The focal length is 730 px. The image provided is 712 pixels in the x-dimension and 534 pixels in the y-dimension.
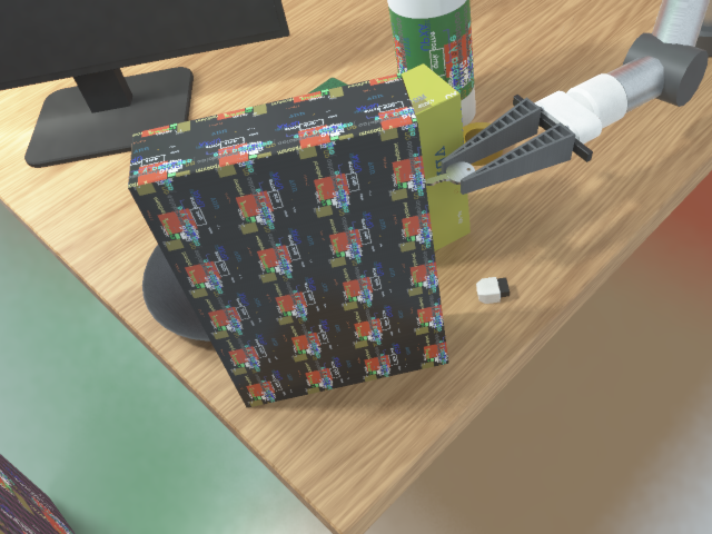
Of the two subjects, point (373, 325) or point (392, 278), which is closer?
point (392, 278)

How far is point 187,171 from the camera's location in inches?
18.31

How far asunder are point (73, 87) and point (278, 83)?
12.18 inches

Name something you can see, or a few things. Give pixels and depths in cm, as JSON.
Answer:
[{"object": "monitor", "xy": [77, 48], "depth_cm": 93.0}, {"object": "plug", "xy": [492, 289], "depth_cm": 69.1}, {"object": "key", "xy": [453, 174], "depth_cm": 64.3}, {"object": "box", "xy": [300, 237], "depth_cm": 51.9}]

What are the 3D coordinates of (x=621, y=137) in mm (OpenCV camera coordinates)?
(299, -146, 821)

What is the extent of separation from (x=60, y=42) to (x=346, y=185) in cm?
60.9

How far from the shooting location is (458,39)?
0.791 meters

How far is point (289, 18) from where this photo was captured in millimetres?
1117

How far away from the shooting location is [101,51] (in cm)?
93.6

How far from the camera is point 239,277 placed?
1.773ft

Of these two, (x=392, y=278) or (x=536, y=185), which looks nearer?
(x=392, y=278)

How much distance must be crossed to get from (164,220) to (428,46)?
41.6 centimetres

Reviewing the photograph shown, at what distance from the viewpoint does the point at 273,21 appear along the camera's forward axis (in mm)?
922

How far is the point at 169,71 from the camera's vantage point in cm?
105.3

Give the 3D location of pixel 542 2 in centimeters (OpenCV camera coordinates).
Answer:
(26.3, -37.3, 103.0)

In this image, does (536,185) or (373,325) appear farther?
(536,185)

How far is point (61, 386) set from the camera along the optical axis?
1886mm

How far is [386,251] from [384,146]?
0.098 metres
